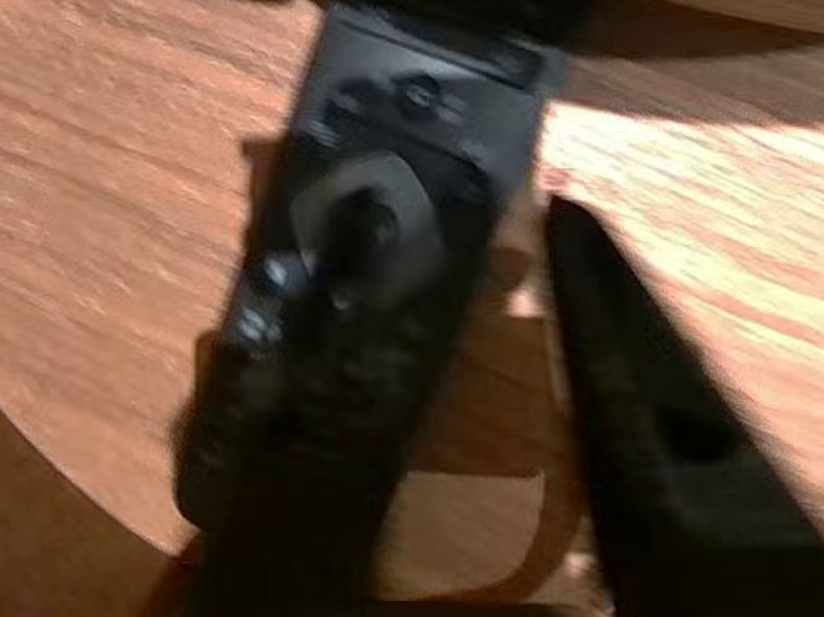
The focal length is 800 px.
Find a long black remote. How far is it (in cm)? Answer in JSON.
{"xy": [435, 71], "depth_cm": 15.3}
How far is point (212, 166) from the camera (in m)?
0.185
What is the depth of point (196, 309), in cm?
19.0
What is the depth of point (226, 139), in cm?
18.4
